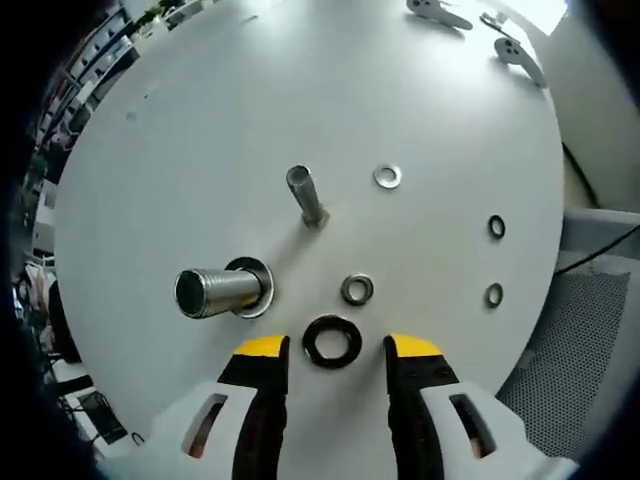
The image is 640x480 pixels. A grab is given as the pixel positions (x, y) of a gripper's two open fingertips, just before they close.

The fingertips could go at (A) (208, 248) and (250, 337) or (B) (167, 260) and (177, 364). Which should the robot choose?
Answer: A

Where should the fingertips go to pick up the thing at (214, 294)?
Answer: [[182, 266], [283, 317]]

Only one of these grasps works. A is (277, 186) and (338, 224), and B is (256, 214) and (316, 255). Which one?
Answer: A

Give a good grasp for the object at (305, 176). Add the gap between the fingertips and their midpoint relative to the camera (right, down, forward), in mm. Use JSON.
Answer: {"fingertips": [[290, 226], [326, 179]], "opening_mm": 31, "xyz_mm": [-13, -22, 105]}

